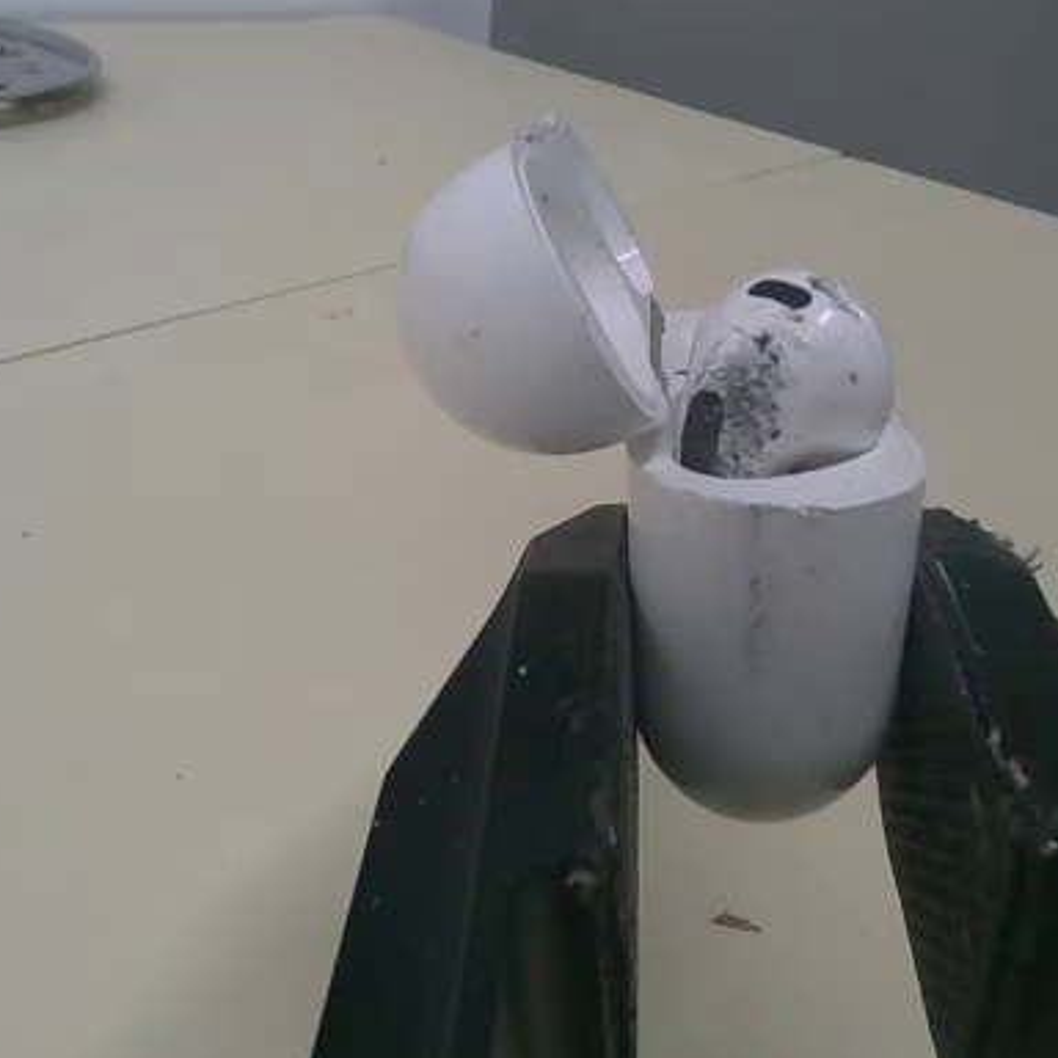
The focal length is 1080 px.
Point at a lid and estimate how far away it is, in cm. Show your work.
Location: (530, 287)
Edge pixels: (460, 174), (597, 447)
Apparent size = √((597 - 460)² + (447 - 174)²) = 305 px
Real size ≈ 2.0 cm
Depth = focal length · real size / apparent size = 1080 · 2.0 / 305 = 7.1 cm
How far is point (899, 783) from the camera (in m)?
0.077
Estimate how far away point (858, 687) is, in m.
0.074
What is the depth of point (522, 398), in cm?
7.0
